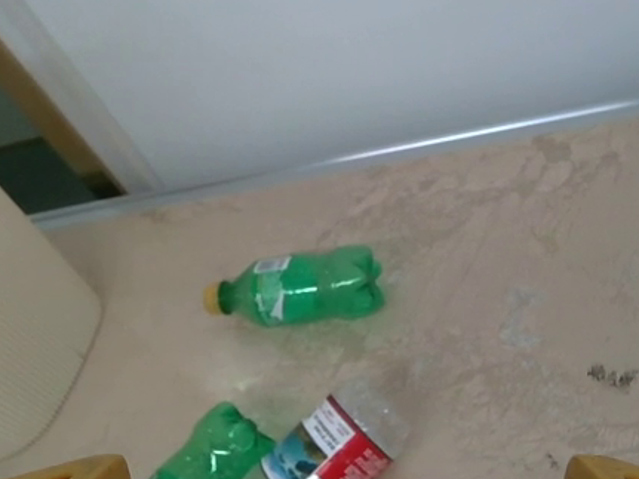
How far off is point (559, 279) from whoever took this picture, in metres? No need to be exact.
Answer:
Roughly 0.46 m from the viewpoint.
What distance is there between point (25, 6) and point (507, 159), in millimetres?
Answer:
Around 555 mm, point to point.
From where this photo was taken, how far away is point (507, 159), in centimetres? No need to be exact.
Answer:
Somewhere near 57 cm.
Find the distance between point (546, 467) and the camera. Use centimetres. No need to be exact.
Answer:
Its depth is about 37 cm.
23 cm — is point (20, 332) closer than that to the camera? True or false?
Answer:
false
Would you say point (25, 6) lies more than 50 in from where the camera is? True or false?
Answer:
false
